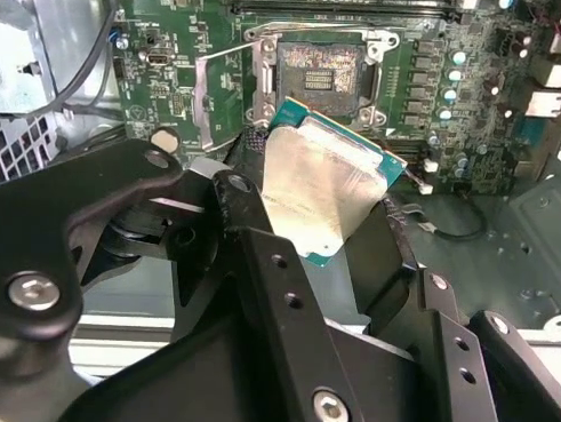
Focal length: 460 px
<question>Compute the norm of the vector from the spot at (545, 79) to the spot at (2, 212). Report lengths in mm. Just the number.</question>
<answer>315</answer>
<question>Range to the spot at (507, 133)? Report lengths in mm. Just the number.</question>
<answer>335</answer>
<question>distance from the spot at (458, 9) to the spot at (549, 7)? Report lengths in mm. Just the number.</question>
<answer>59</answer>
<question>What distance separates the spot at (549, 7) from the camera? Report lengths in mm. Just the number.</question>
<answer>281</answer>
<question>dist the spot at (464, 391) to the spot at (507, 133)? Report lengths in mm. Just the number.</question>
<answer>305</answer>
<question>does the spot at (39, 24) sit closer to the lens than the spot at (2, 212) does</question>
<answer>No.</answer>
